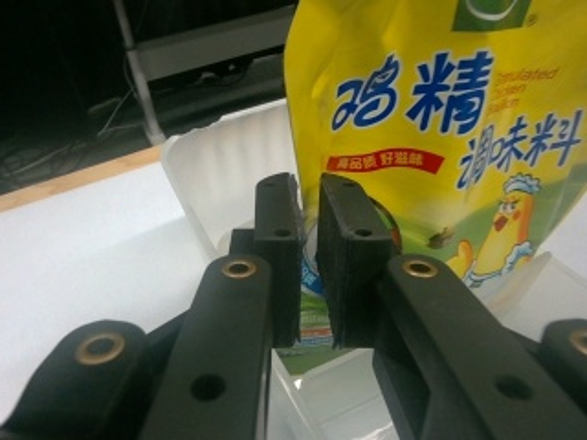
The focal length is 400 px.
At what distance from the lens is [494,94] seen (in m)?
0.12

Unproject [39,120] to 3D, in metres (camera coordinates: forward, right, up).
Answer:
(1.490, -0.980, 0.385)

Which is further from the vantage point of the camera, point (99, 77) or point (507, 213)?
point (99, 77)

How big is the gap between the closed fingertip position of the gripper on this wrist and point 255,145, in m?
0.14

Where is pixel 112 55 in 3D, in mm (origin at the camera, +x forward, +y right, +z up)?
(1707, -792, 719)

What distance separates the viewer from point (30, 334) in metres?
0.23

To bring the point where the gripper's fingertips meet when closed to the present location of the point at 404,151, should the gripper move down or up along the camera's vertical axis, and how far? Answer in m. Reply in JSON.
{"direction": "up", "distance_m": 0.023}

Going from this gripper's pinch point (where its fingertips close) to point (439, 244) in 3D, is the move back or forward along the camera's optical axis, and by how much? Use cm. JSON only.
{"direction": "forward", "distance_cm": 2.2}

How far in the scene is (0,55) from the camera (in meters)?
1.31

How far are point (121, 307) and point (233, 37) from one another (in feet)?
5.60

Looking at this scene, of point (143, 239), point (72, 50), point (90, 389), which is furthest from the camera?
point (72, 50)

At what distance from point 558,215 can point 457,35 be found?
101 mm

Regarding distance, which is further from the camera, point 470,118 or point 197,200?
point 197,200

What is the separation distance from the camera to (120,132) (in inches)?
66.78

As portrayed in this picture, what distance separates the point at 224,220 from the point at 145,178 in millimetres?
116

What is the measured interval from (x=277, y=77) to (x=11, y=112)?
4.016 ft

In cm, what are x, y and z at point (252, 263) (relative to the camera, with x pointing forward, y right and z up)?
(7.4, -0.8, -0.8)

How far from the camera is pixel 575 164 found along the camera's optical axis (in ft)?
0.50

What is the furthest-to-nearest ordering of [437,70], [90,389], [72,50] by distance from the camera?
[72,50]
[437,70]
[90,389]

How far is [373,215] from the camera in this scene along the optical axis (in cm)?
9.0

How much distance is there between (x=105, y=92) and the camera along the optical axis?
184.3 centimetres

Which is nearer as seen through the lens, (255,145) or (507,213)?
(507,213)

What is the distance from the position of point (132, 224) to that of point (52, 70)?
4.373 ft

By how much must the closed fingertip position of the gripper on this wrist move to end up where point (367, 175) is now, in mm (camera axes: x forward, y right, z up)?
(7, 16, 15)

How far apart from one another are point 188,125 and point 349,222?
1780mm

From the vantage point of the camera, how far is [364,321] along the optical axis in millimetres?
83

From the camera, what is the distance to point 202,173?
0.777 ft
